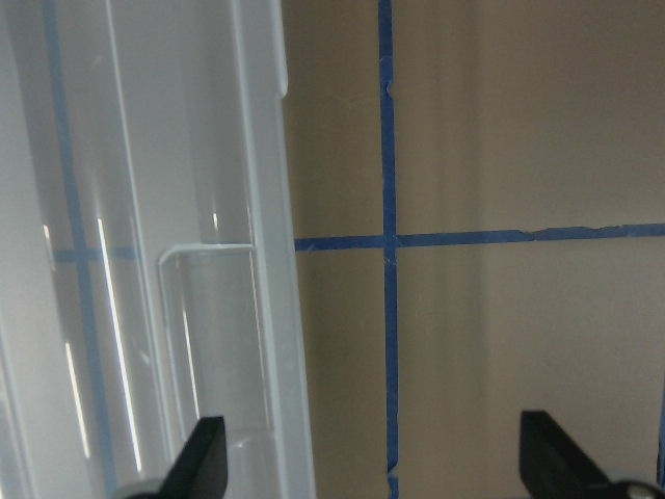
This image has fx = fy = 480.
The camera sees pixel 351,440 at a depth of 16.1 inches.
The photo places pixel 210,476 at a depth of 5.0 inches.
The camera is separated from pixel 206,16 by 13.5 inches.
